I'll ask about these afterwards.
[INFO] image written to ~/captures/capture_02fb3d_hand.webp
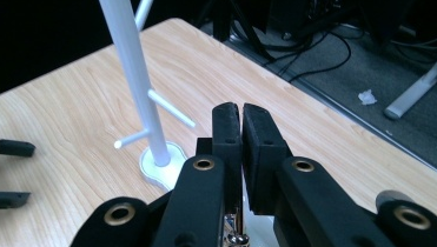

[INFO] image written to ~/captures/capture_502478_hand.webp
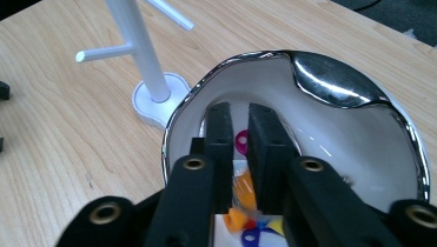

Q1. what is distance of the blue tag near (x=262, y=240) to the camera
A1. 0.17 meters.

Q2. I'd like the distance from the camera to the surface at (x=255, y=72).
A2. 0.15 meters.

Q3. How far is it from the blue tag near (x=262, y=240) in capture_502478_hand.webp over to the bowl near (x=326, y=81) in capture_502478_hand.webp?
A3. 0.11 meters.

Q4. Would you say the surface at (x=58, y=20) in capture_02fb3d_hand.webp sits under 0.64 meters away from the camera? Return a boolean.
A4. False

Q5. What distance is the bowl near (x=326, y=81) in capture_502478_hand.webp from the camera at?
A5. 0.12 meters.

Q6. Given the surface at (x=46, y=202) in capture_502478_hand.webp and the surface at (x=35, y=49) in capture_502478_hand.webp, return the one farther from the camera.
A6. The surface at (x=35, y=49) in capture_502478_hand.webp.

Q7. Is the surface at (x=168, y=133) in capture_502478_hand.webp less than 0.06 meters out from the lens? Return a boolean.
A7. False

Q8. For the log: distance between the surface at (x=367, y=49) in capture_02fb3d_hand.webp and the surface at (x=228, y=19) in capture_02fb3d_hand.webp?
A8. 0.88 meters.

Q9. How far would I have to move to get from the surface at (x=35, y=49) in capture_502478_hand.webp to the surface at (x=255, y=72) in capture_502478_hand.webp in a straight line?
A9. 0.33 meters.

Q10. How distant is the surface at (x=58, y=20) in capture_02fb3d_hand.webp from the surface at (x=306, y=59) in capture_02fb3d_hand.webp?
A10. 1.28 meters.

